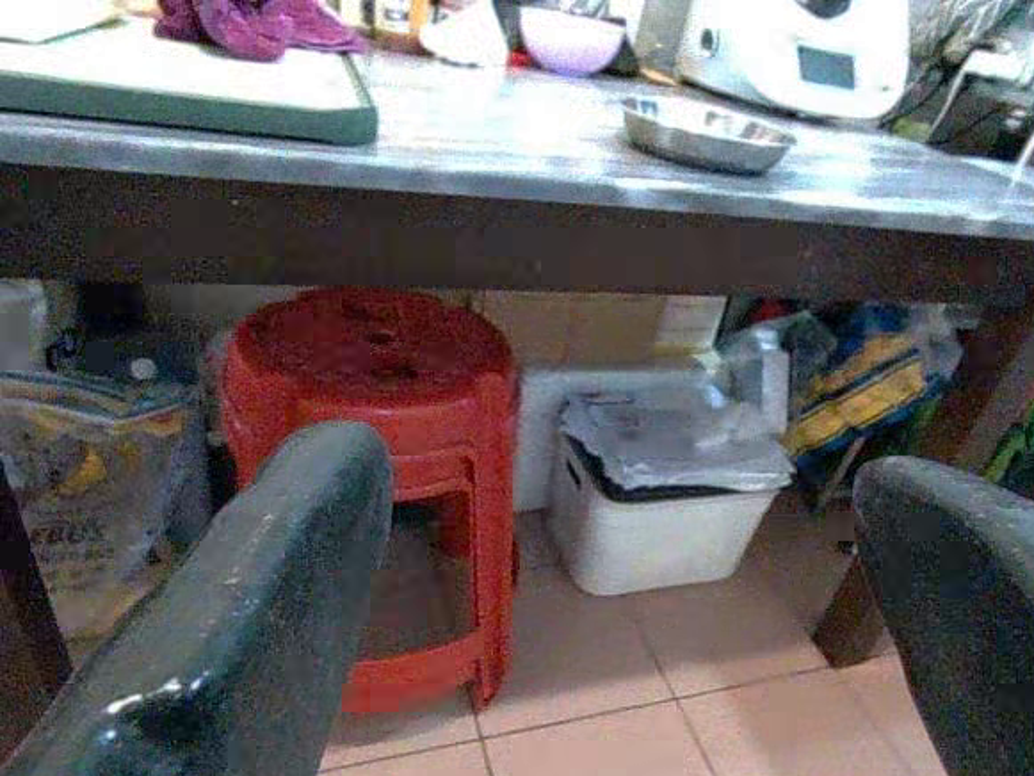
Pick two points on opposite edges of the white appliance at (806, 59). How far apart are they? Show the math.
Actual size ≈ 31.8 cm
Edge pixels: (678, 59), (908, 59)
Size in pixels = 908 − 678 = 230 px
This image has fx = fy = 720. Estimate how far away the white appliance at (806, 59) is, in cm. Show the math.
Distance from the camera = focal length × actual size / size in pixels = 720 × 31.8 / 230 = 99.5 cm
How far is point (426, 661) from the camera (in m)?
0.846
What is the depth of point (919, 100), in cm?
119.0
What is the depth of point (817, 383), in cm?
120.2
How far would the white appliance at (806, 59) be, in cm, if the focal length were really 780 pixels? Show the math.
Distance from the camera = focal length × actual size / size in pixels = 780 × 31.8 / 230 = 107.8 cm
